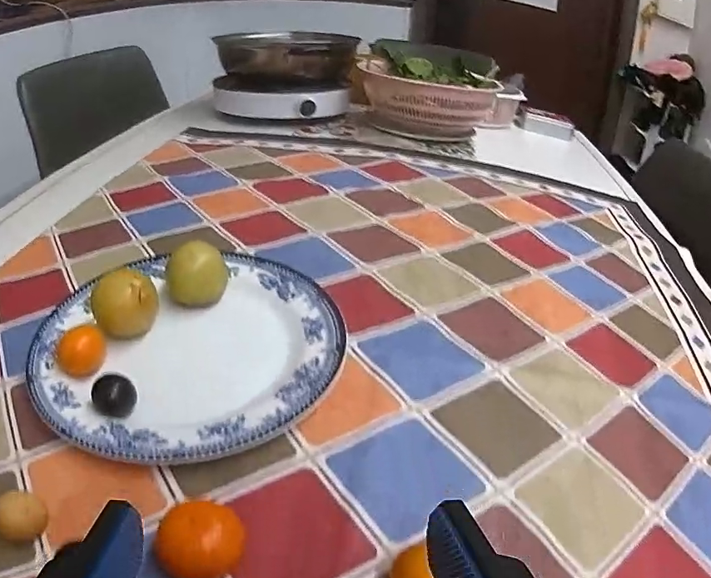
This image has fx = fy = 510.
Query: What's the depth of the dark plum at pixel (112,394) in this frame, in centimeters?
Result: approx. 26.1 cm
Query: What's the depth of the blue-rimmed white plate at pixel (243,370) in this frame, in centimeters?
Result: approx. 31.7 cm
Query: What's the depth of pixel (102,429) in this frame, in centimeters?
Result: approx. 25.2 cm
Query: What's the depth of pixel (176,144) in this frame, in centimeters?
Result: approx. 72.3 cm
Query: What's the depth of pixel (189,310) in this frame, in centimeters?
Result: approx. 36.5 cm
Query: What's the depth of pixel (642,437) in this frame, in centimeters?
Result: approx. 30.7 cm
